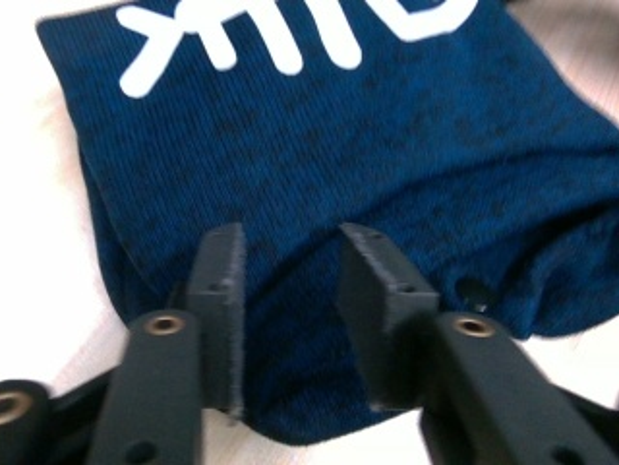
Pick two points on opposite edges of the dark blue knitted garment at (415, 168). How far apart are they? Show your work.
Physical size: about 18.1 cm
Endpoints: (99, 252), (604, 119)
Size in the image = sqrt((604 - 99)^2 + (252 - 119)^2) = 522 px
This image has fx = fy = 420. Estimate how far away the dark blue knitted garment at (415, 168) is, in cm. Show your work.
Depth = focal length * physical size / size in the image = 420 * 18.1 / 522 = 14.6 cm
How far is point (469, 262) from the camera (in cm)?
12.7
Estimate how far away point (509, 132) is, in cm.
13.8
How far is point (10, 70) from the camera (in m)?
0.18
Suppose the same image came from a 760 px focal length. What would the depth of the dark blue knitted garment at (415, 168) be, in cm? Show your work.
Depth = focal length * physical size / size in the image = 760 * 18.1 / 522 = 26.4 cm
